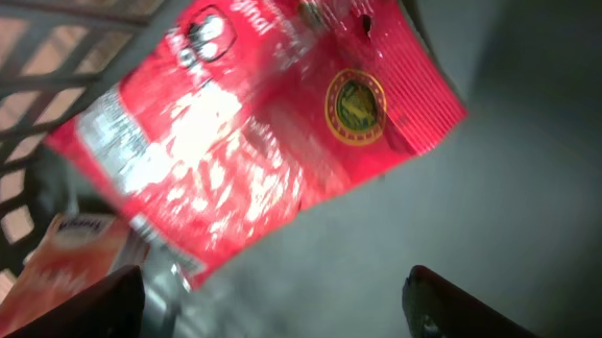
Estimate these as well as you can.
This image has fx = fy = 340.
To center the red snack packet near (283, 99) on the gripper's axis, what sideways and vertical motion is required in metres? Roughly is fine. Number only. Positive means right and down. [0.01, -0.04]
